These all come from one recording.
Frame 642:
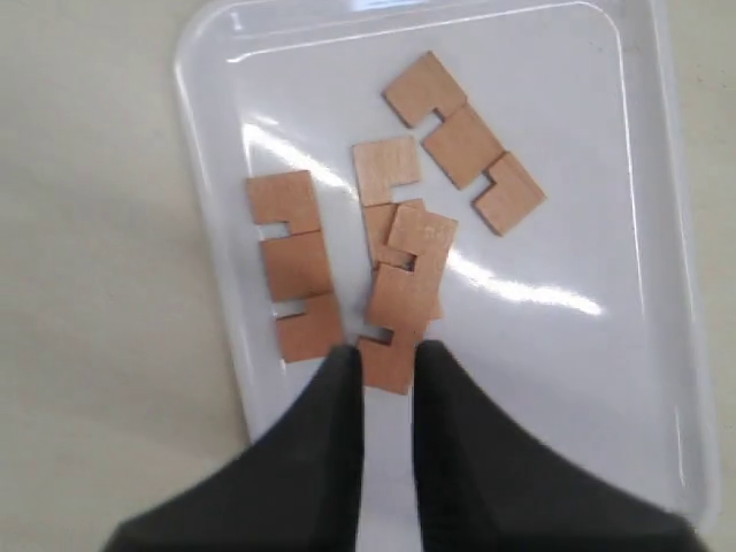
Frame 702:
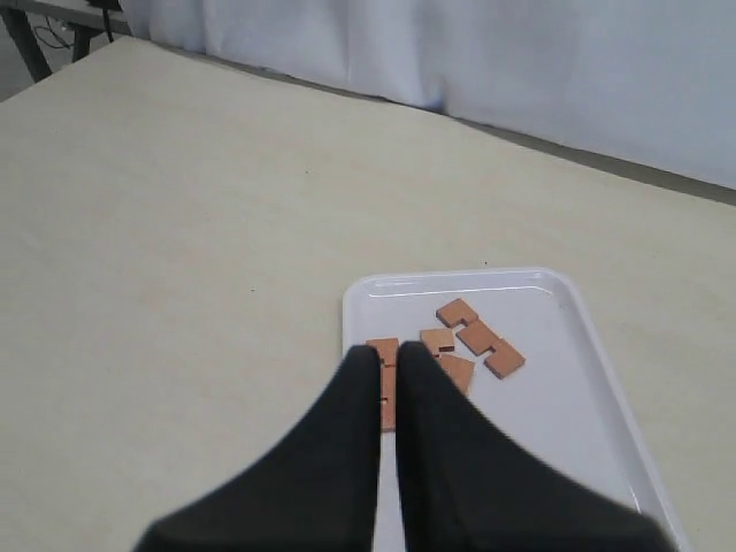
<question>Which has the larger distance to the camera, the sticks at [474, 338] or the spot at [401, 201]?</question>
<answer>The spot at [401, 201] is further away.</answer>
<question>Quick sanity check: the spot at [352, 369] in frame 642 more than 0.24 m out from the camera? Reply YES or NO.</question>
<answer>NO</answer>
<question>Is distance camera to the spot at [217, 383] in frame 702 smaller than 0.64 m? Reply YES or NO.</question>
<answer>YES</answer>
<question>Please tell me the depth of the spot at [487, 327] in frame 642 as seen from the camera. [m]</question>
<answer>I'd say 0.24 m.</answer>
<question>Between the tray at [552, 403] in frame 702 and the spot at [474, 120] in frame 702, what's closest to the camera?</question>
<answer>Looks like the tray at [552, 403] in frame 702.</answer>
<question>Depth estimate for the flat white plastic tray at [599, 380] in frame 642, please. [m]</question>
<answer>Looks like 0.25 m.</answer>
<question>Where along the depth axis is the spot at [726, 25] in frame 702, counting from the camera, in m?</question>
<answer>The camera is 0.46 m from the spot at [726, 25] in frame 702.</answer>
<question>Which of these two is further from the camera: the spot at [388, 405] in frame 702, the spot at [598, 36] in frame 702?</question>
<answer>Probably the spot at [598, 36] in frame 702.</answer>
